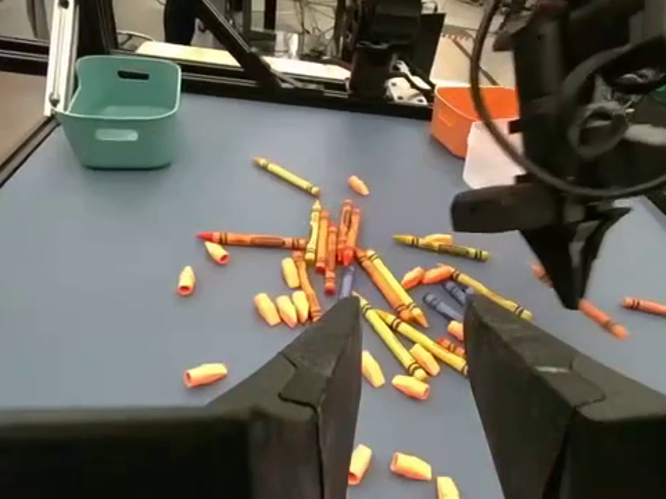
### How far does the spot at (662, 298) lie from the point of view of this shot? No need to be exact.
The spot at (662, 298) sits about 41 cm away.

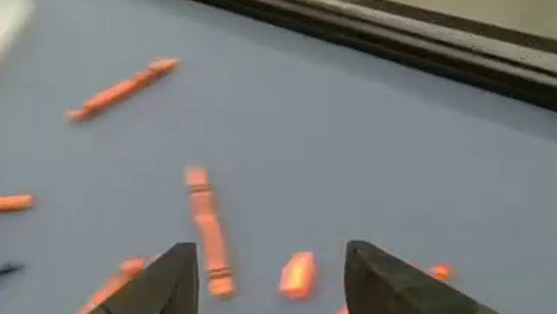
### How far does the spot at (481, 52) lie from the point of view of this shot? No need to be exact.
The spot at (481, 52) sits about 35 cm away.

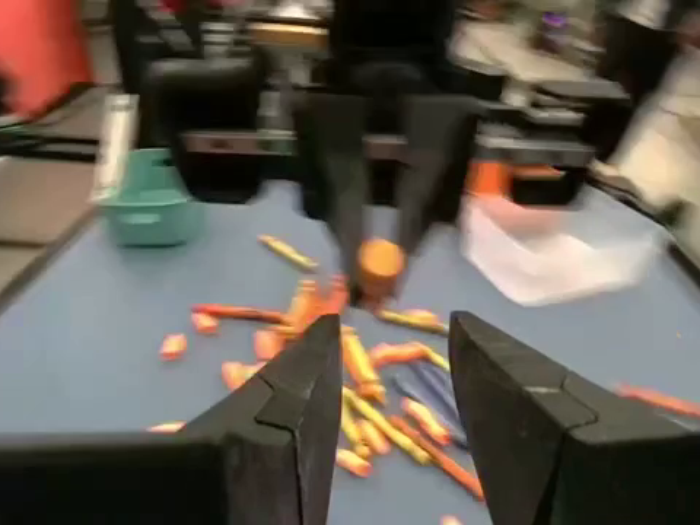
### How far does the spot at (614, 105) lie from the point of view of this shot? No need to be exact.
The spot at (614, 105) sits about 19 cm away.

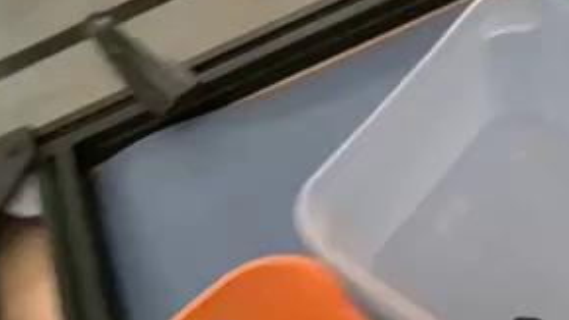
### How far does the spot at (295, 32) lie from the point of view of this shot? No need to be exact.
The spot at (295, 32) sits about 33 cm away.

